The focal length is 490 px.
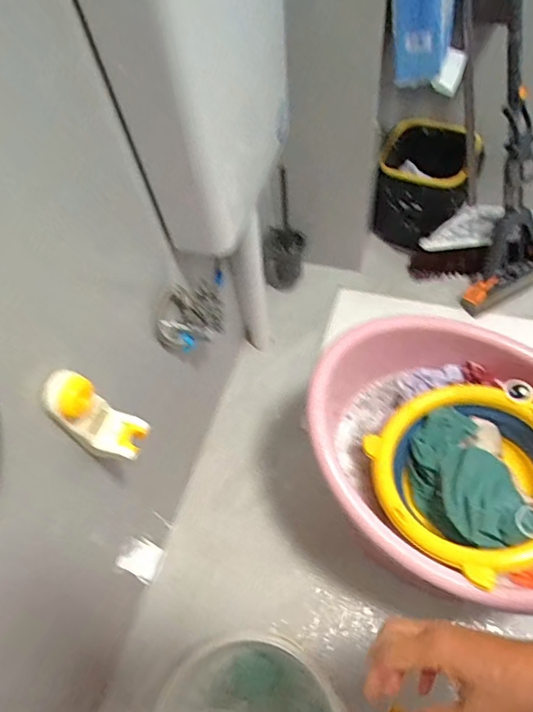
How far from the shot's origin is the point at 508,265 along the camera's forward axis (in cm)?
120.8

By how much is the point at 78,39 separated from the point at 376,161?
2.627 ft

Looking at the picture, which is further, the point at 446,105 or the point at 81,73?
the point at 446,105

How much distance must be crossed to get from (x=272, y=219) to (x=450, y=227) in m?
0.437

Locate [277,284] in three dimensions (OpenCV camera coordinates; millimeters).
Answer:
(29, -190, 1297)

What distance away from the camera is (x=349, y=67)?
3.121ft

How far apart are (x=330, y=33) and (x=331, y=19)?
0.077ft

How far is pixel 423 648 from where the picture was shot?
1.167 ft

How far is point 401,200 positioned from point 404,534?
81.9 centimetres

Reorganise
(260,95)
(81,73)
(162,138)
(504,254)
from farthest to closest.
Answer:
(504,254)
(260,95)
(162,138)
(81,73)

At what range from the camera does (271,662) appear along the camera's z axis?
77.6 cm

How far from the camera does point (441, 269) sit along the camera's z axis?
1.304 metres

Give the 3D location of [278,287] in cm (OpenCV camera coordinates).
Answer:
(3.2, -18.2, 130.2)

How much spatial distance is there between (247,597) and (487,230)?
1.011 m

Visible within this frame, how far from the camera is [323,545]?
101.0cm

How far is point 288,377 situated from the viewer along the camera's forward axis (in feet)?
4.177

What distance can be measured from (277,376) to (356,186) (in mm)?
513

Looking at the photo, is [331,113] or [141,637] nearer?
[141,637]

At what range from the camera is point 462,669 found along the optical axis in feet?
1.095

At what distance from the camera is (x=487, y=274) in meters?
1.274

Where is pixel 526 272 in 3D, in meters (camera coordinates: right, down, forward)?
(0.653, -0.208, 1.226)

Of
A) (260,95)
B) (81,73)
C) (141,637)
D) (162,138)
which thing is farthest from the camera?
(141,637)

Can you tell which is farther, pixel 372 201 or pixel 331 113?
pixel 372 201
